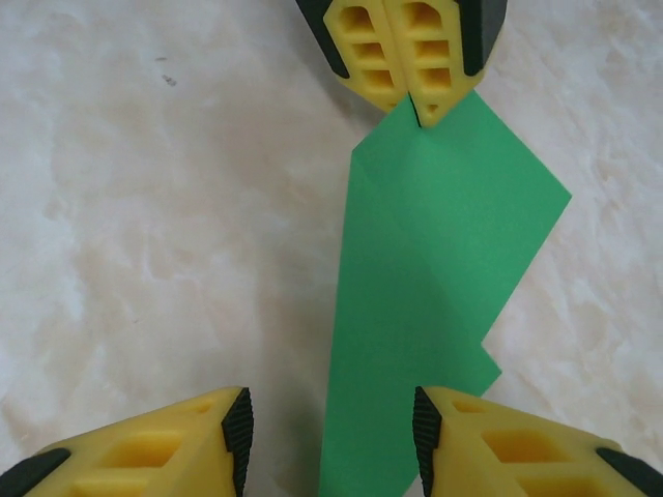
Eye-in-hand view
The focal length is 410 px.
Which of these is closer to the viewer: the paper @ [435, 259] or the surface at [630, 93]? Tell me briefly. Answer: The paper @ [435, 259] is nearer the lens.
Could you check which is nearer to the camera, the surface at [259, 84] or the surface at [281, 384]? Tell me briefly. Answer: It's the surface at [281, 384].
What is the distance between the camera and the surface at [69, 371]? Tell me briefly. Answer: 4.7 in or so.
